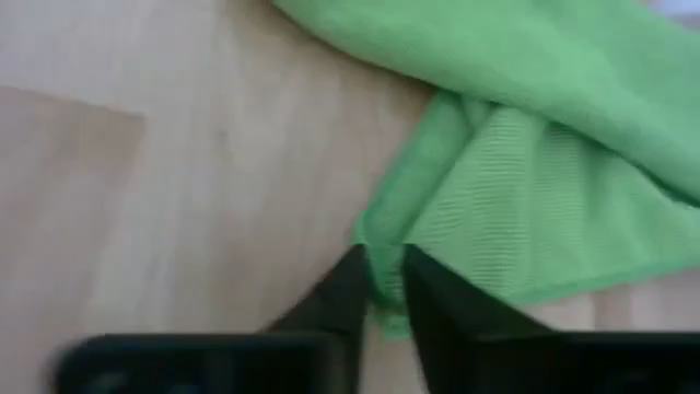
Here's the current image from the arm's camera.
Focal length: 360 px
**What is the depth value of point (x=505, y=115)?**
Looking through the camera, point (x=505, y=115) is about 5.3 in away.

**In three-dimensional space, how far apart are point (x=505, y=115) and point (x=526, y=42)?**
In the real scene, point (x=505, y=115) and point (x=526, y=42) are separated by 1.3 in, point to point.

**what is the distance from camera to point (x=526, y=42) minus the distance to point (x=60, y=337)**
The distance from the camera to point (x=526, y=42) exceeds that to point (x=60, y=337) by 1.9 in.

